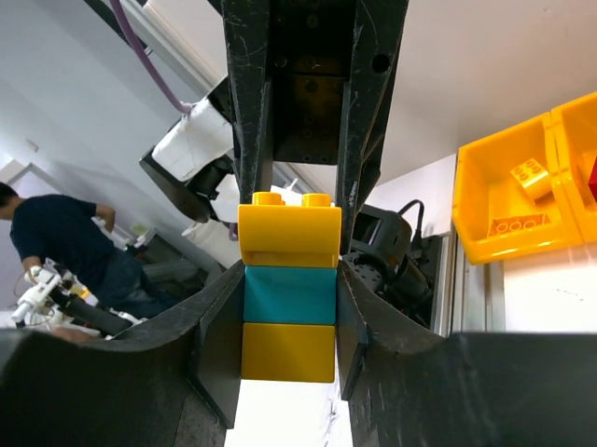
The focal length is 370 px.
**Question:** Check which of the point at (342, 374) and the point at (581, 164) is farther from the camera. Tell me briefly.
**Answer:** It's the point at (581, 164).

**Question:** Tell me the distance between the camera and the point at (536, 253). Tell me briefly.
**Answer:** The camera is 42.4 cm from the point at (536, 253).

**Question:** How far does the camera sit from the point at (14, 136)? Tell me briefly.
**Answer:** It's about 254.5 cm away.

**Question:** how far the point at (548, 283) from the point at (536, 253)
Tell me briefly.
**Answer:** About 4.4 cm apart.

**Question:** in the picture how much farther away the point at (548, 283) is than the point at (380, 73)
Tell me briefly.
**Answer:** About 24.0 cm further away.

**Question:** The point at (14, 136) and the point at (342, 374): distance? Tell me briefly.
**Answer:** Looks like 326.1 cm.

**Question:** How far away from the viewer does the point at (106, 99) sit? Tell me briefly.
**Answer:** Around 229.1 cm.

